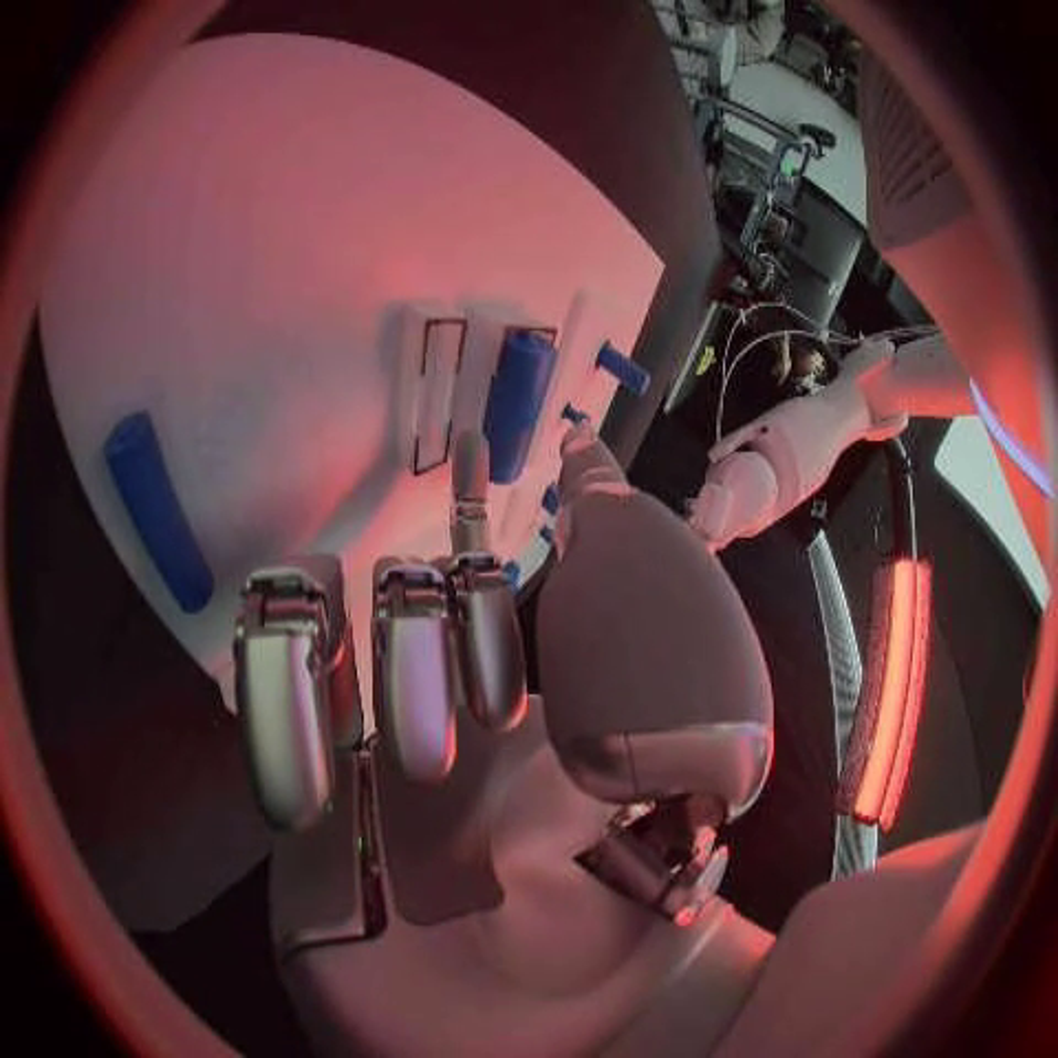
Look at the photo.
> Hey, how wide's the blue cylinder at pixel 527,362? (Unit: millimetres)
24
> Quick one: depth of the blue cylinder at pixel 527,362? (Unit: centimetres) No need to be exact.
12
